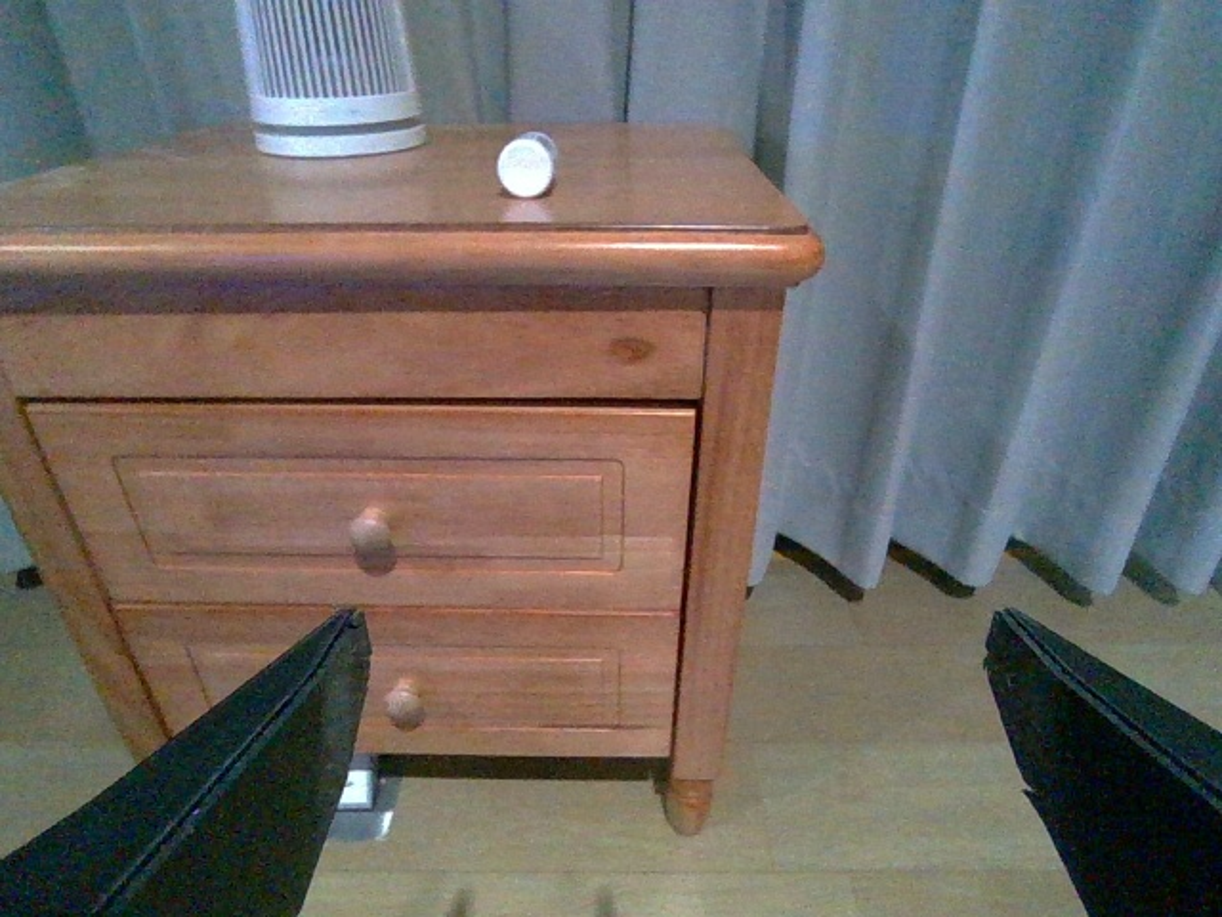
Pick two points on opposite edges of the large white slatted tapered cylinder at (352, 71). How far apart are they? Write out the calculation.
Physical size ≈ 11.7 cm
Endpoints: (247, 83), (410, 65)
Size in the image = sqrt((410 - 247)^2 + (83 - 65)^2) = 164 px
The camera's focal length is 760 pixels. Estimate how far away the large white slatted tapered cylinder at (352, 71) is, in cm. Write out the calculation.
Distance from the camera = focal length * physical size / size in the image = 760 * 11.7 / 164 = 54.2 cm
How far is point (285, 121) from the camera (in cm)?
54.7
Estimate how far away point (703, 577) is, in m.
0.482
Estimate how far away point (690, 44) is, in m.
0.684
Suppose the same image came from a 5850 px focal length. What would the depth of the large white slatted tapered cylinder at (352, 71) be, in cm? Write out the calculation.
Distance from the camera = focal length * physical size / size in the image = 5850 * 11.7 / 164 = 417.3 cm
